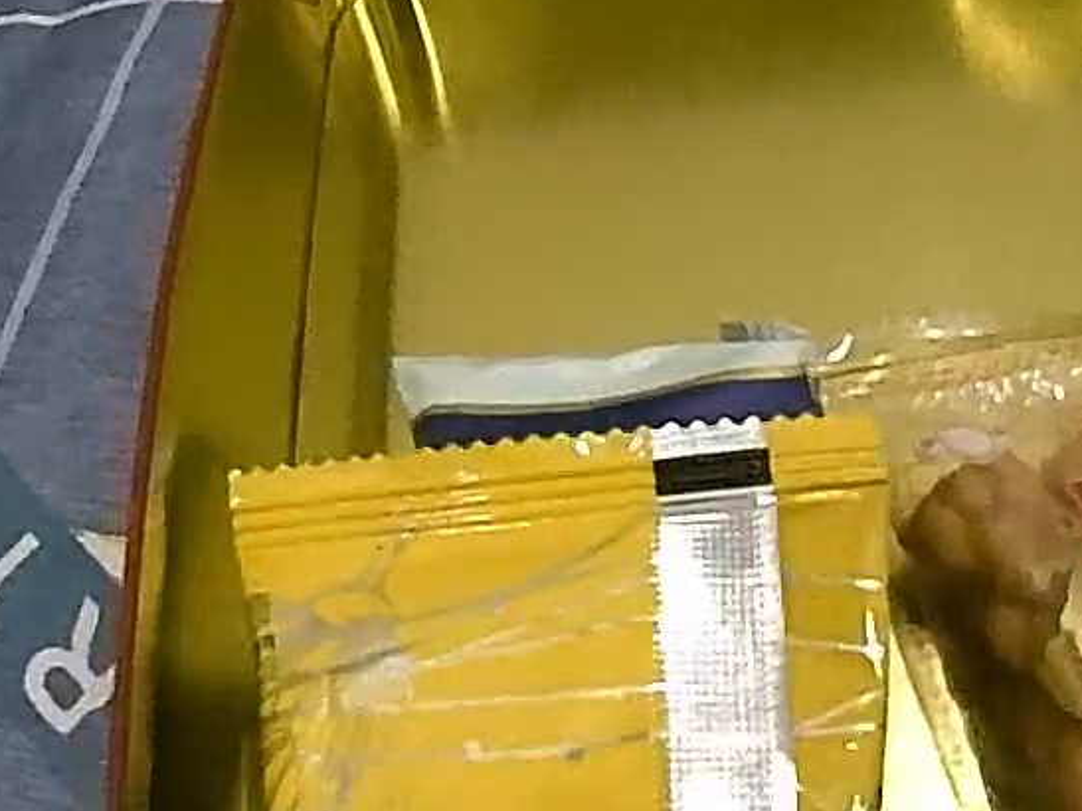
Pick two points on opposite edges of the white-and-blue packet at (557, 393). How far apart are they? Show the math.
Physical span ≈ 5.7 cm
Endpoints: (399, 404), (814, 377)
Span in pixels = √((814 − 399)² + (404 − 377)²) = 416 px
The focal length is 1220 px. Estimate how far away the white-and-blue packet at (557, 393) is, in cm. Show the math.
Distance from the camera = focal length × physical span ÷ span in pixels = 1220 × 5.7 ÷ 416 = 16.7 cm
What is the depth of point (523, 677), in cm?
12.5
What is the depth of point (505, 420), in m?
0.161
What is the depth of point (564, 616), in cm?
12.8
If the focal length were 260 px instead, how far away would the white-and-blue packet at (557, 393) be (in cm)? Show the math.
Distance from the camera = focal length × physical span ÷ span in pixels = 260 × 5.7 ÷ 416 = 3.6 cm
